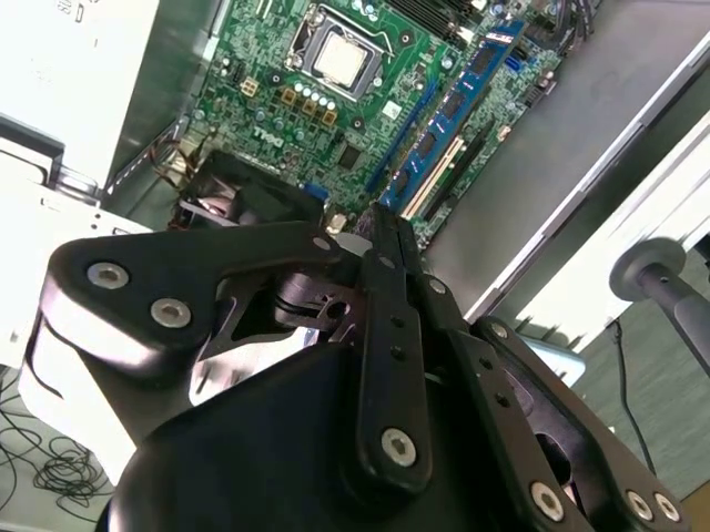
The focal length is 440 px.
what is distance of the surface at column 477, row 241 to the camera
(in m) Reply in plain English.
The surface at column 477, row 241 sits 0.364 meters from the camera.

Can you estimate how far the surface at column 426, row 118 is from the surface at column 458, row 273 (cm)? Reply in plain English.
As the crow flies, the surface at column 458, row 273 to the surface at column 426, row 118 is 13.0 centimeters.

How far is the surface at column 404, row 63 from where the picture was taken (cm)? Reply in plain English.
The camera sees the surface at column 404, row 63 at a depth of 34.6 centimeters.

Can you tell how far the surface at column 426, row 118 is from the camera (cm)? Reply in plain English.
Along the camera's viewing axis, the surface at column 426, row 118 is 33.5 centimeters out.

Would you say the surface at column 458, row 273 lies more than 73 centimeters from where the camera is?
No

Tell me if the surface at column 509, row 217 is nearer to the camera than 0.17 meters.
No

